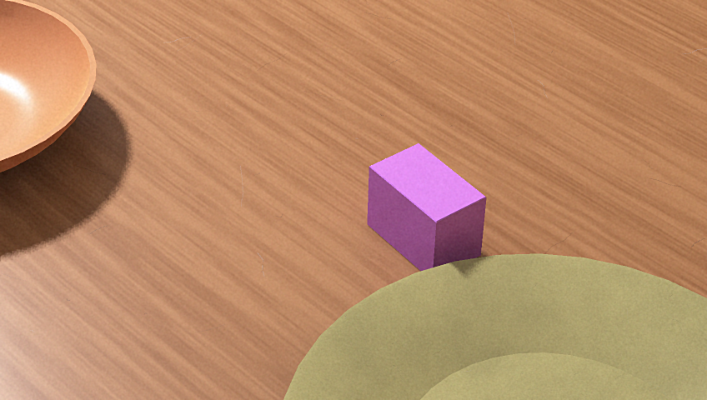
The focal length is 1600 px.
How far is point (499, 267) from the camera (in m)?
0.70
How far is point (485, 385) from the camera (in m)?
0.66
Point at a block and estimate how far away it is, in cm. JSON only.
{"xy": [425, 209], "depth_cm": 70.1}
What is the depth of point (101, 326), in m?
0.69
